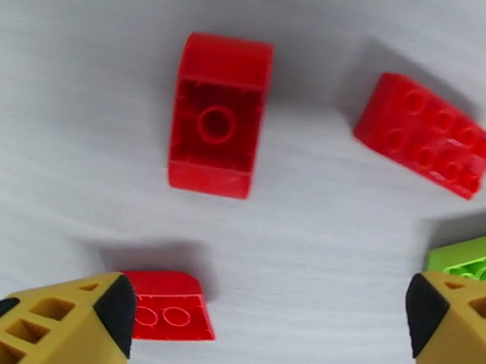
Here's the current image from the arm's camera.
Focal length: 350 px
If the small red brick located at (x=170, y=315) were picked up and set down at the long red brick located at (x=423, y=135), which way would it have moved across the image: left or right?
Right
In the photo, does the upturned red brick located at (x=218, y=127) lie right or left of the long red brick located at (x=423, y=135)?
Left
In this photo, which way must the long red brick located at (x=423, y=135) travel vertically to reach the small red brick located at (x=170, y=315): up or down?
Down
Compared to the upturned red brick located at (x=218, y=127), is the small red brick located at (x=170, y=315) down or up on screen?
Down
